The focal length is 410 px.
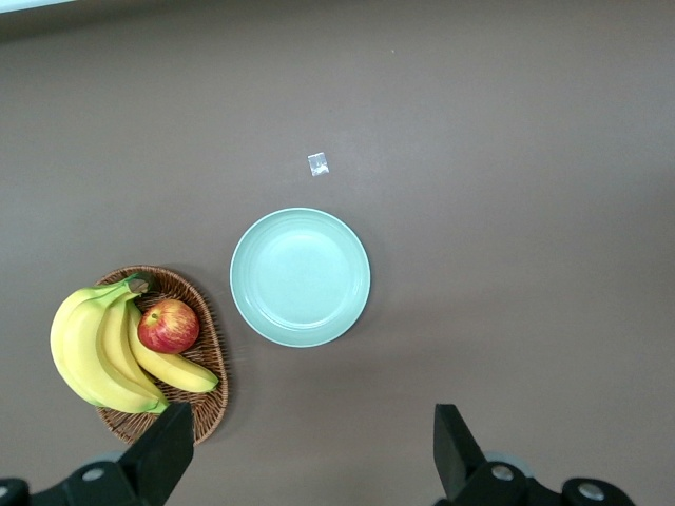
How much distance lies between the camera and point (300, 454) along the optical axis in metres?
0.620

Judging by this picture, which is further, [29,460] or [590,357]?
[29,460]

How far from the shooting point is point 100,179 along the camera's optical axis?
60.7cm

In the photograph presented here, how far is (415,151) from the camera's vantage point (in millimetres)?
575

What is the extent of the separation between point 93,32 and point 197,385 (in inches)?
21.01

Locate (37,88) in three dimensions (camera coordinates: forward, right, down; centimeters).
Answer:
(60.2, -45.0, -25.2)

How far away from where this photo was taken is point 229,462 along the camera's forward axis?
628 mm

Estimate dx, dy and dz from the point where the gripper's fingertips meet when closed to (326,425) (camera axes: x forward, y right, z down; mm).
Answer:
(450, -11, 191)

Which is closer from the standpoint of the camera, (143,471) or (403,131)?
(143,471)

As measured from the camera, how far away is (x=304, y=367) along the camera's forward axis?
60.9cm

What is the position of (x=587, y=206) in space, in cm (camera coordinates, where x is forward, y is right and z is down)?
(56.7, 34.5, -7.2)

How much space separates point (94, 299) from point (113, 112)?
28.0cm

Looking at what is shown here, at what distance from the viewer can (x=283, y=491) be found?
2.056 ft

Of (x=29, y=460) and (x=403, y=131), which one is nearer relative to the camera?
(x=403, y=131)

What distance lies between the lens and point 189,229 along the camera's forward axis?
603 millimetres

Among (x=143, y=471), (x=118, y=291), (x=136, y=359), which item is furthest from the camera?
(x=136, y=359)

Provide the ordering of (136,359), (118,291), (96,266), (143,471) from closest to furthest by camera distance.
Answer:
(143,471) < (118,291) < (136,359) < (96,266)

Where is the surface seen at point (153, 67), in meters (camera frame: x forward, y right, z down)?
(0.589, -0.272, -0.276)

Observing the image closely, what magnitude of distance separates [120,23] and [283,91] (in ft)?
0.847

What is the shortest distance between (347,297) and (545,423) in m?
0.345

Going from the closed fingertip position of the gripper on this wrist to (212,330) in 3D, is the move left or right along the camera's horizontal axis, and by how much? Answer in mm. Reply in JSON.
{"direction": "left", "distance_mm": 171}

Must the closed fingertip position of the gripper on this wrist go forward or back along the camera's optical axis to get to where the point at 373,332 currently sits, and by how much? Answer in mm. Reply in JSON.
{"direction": "forward", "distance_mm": 434}

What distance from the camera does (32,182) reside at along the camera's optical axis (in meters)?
0.615

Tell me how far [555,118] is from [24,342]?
85.9 centimetres

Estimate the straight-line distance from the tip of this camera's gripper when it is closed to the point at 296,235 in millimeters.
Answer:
438

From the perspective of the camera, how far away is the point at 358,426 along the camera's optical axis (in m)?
0.611

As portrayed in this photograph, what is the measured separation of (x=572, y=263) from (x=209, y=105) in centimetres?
56.5
